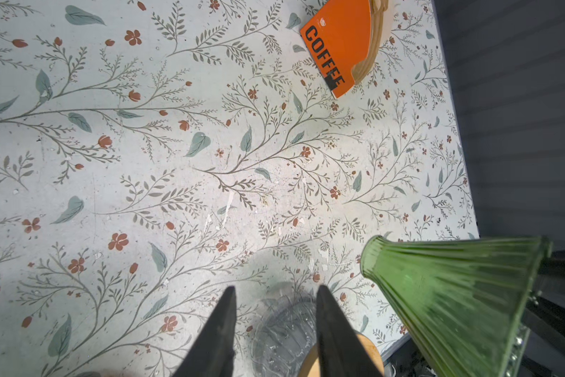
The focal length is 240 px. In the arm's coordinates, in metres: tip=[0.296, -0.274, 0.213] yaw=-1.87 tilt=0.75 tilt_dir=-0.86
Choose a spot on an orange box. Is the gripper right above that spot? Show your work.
Orange box: at (343, 32)
Going straight down, the gripper lands at: (193, 237)
Gap right in the image ~ 0.165 m
Gap up in the image ~ 0.240 m
Image right, in the arm's axes = (cos(yaw), sin(yaw)) = (cos(-1.87), sin(-1.87)) = (-0.295, -0.956)
Image up, in the arm's axes = (-sin(yaw), cos(yaw)) = (0.956, -0.295)
Move = gap right * image right + gap up * image up = 0.165 * (-0.295, -0.956) + 0.240 * (0.956, -0.295) = (0.181, -0.229) m
New position = tip + move = (0.296, -0.274) + (0.181, -0.229) = (0.477, -0.503) m
Distance to move = sqrt(0.181**2 + (-0.229)**2) = 0.292 m
Lined up (within 0.02 m)? 0.292 >= 0.02, so no
